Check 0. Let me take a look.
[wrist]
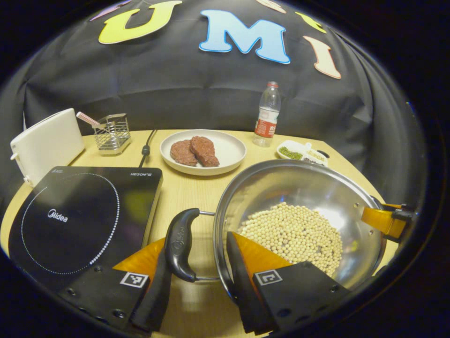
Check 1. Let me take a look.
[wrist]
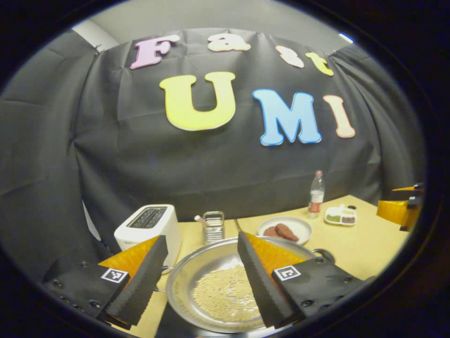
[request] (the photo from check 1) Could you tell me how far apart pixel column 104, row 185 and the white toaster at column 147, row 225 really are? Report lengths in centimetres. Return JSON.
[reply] {"value_cm": 45.0}
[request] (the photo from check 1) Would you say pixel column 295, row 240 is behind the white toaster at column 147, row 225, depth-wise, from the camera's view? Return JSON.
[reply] {"value": true}
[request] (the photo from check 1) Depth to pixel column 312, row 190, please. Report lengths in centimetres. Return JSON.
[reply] {"value_cm": 59.6}
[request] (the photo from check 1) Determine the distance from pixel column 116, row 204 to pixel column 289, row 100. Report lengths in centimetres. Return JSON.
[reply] {"value_cm": 108.2}
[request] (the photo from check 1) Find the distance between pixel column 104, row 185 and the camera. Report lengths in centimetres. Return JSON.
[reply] {"value_cm": 55.4}
